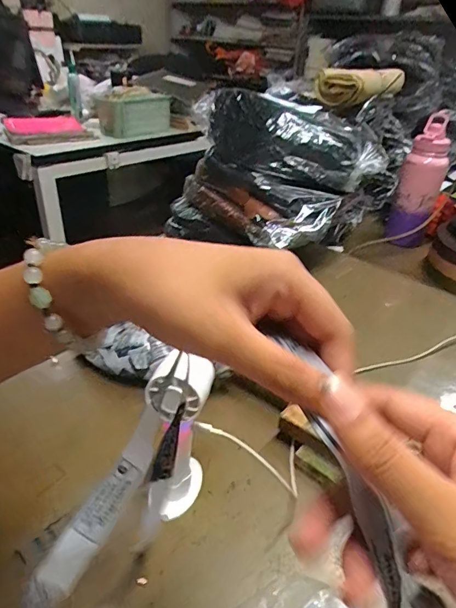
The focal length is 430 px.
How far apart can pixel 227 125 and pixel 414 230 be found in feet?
1.56

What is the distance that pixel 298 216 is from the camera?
28.48 inches

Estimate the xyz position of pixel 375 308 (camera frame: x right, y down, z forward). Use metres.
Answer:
(0.324, 0.010, 0.952)

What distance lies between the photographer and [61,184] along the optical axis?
1.63 metres

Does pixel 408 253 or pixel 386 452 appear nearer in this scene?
pixel 386 452

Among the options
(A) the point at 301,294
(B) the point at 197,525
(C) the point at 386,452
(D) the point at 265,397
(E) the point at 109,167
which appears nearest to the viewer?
(C) the point at 386,452

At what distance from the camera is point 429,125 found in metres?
0.90

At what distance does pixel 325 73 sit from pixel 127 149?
1.00m

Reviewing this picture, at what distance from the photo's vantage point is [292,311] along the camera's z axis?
0.19m

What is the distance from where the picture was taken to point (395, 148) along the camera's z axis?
43.14 inches

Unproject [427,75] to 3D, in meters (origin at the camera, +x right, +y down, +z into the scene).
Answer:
(0.471, -0.539, 1.021)

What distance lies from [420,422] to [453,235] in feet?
2.94

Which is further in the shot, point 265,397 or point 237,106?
point 237,106

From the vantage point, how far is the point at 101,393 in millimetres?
598

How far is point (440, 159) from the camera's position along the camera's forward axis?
3.009 ft

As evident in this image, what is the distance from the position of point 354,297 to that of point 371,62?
1.977 ft

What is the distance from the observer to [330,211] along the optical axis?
28.80 inches

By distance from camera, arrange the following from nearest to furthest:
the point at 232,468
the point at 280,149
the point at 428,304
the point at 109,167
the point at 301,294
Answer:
the point at 301,294 < the point at 232,468 < the point at 280,149 < the point at 428,304 < the point at 109,167

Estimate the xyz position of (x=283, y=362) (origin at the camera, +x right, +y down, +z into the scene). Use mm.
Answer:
(22, 23, 171)

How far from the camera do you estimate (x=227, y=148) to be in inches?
30.76

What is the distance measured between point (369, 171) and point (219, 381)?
0.45 metres

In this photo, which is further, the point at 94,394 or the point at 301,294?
the point at 94,394

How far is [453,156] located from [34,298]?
4.596ft
